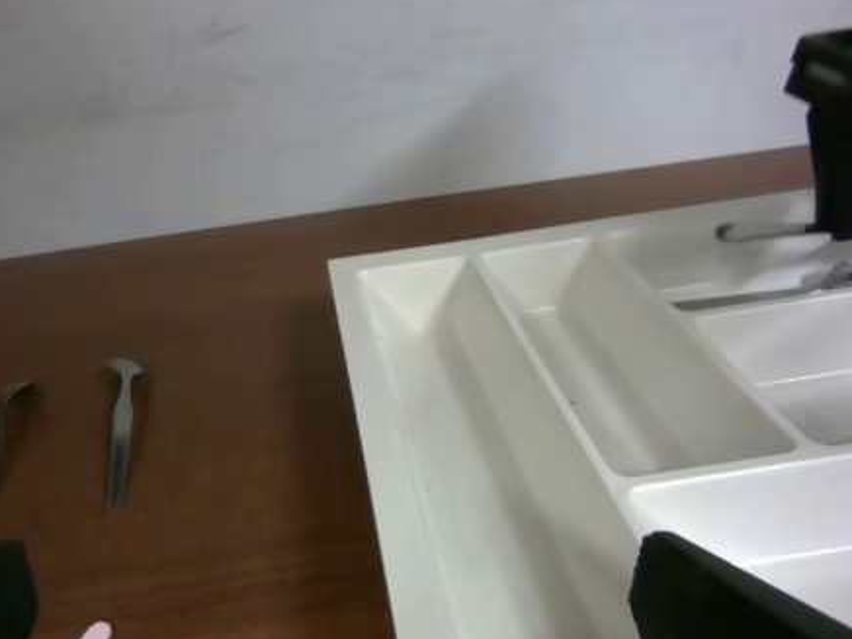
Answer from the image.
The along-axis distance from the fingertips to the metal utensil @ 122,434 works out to 24cm.
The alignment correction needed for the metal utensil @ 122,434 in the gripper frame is 13cm to the left and 14cm down.
